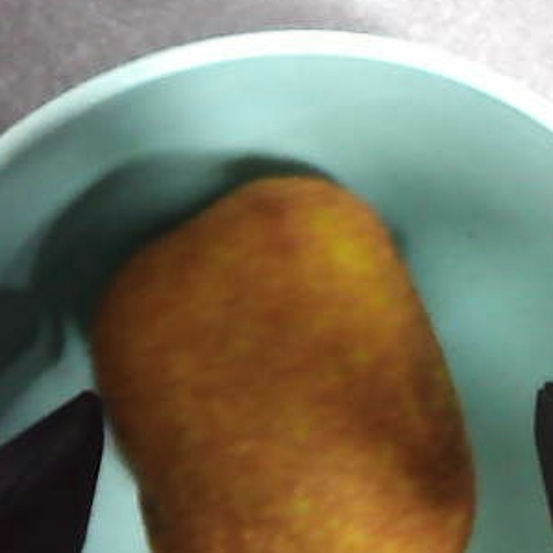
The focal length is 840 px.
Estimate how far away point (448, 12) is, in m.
0.176
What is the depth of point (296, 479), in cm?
11.5
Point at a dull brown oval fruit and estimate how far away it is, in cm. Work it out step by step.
Position in the image: (274, 374)
Opposite edges: (130, 464), (445, 362)
Size in pixels = sqrt((445 - 130)^2 + (464 - 362)^2) = 331 px
Real size: about 4.9 cm
Depth = focal length * real size / size in pixels = 840 * 4.9 / 331 = 12.4 cm
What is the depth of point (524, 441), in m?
0.153
